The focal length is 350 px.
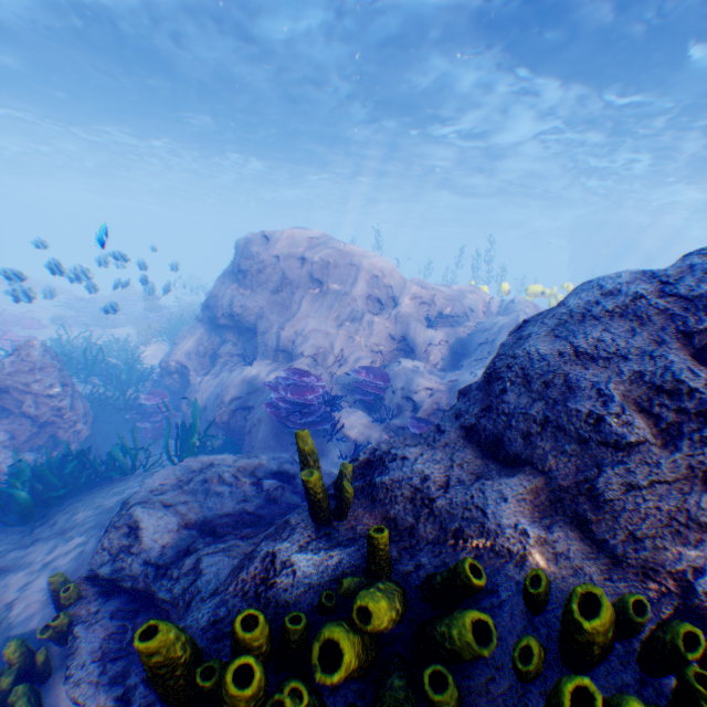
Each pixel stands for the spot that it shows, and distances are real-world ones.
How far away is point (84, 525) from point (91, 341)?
12795 millimetres

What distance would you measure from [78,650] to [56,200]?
297 feet

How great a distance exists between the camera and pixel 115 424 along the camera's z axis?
32.2 ft

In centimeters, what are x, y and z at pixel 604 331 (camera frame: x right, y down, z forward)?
(177, -15, 250)

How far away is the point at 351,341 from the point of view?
9.52 meters

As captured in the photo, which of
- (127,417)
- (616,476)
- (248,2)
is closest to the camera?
(616,476)

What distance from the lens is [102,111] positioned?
72.1 ft

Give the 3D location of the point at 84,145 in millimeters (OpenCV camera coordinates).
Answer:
(-22555, -17460, 29641)

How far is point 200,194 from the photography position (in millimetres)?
46781

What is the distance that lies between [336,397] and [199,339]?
685 centimetres

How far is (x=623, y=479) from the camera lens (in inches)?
80.4

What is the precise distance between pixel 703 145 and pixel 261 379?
2528 cm

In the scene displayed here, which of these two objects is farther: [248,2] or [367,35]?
[367,35]

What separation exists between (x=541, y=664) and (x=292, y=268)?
10133mm

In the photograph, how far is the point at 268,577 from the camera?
2.10 m

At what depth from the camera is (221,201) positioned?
50219 mm

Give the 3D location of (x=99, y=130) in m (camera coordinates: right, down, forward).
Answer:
(-18.41, -16.17, 25.67)

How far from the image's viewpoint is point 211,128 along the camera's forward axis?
75.6 feet

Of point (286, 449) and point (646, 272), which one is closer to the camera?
point (646, 272)

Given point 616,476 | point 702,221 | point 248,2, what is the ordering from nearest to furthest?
point 616,476 < point 248,2 < point 702,221

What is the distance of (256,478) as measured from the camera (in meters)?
4.73

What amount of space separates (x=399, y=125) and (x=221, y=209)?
151ft

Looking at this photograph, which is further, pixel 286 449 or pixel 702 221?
pixel 702 221
